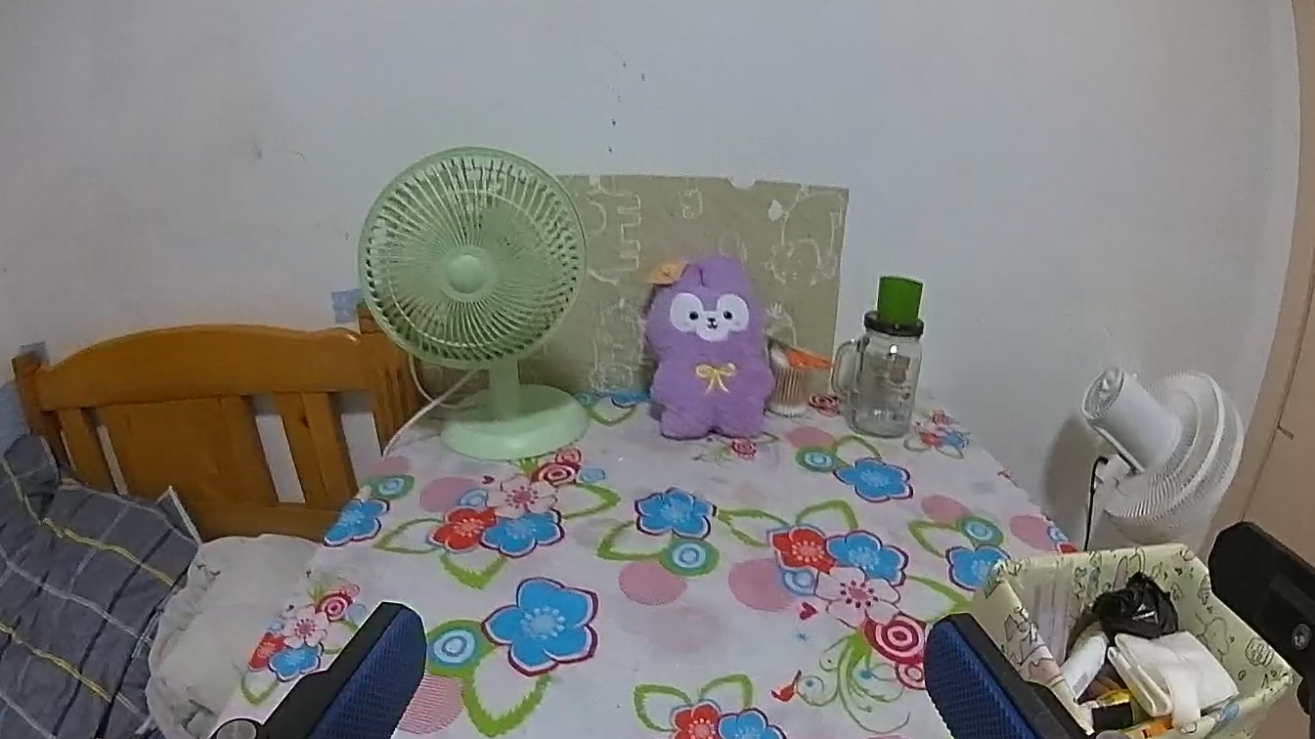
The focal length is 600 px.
Suppose the white fan seen at [1164, 449] got nudged directly toward the purple plush seen at [710, 351]. Would it move to the left or right in the image?

Left.

In image pixels, stepping by dx = x of the purple plush seen at [710, 351] minus x of the green fan seen at [480, 312] moves you which way, right or left?

Right.

Consider two statements: the green-lidded jar seen at [888, 361] is to the right of the green fan seen at [480, 312], and the green-lidded jar seen at [888, 361] is to the left of the green fan seen at [480, 312]. Which statement fails, the first claim or the second claim?

The second claim.

To get the white fan seen at [1164, 449] sliding away from the green-lidded jar seen at [888, 361], which side of it do I hit, left or right, camera view?

Left.

